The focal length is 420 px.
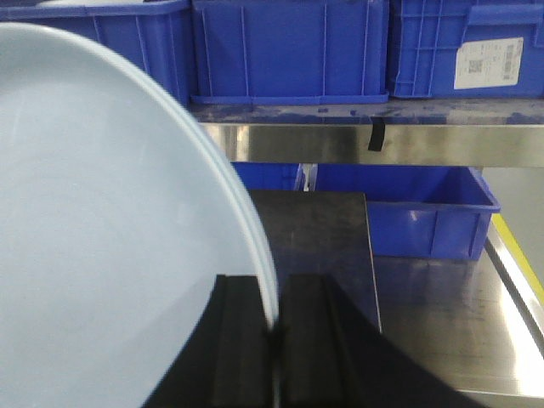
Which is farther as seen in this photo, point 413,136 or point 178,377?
point 413,136

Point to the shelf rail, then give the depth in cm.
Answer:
(365, 140), 57.8 cm

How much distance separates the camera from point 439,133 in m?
0.56

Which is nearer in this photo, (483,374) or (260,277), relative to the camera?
(260,277)

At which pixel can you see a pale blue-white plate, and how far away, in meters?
(111, 221), 0.152 meters

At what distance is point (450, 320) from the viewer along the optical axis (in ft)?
3.06

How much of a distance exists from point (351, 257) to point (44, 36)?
1.301 ft

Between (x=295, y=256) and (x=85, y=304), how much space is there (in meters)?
0.34

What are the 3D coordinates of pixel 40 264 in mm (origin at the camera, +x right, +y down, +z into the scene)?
(-86, 28, 157)

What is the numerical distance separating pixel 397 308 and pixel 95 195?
37.09 inches

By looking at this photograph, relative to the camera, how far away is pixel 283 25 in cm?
69.0

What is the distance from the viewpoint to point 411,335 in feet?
2.96

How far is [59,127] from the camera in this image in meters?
0.15

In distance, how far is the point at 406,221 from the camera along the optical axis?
109.5cm

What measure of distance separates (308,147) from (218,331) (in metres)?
0.51

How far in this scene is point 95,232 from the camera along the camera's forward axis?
0.503ft

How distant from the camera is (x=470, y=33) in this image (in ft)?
2.19

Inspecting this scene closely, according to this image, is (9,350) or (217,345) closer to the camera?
(217,345)

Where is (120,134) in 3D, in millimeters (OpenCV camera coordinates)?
(-51, -18, 140)
